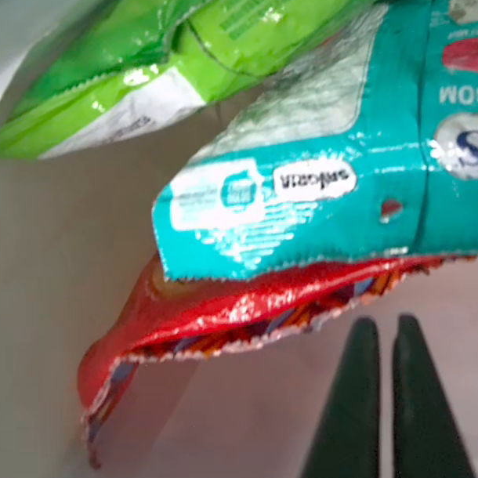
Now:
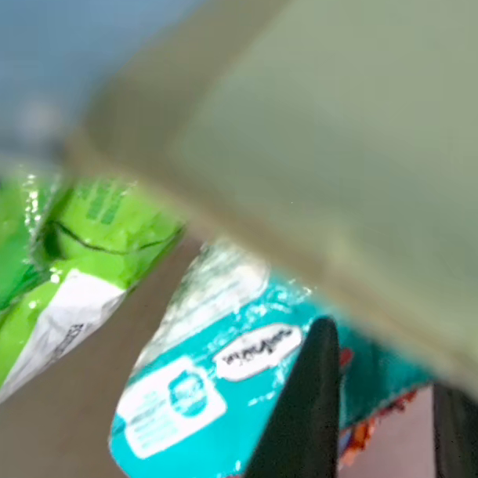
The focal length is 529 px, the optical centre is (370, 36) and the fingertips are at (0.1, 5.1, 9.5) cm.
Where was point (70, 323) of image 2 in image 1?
[143, 113]
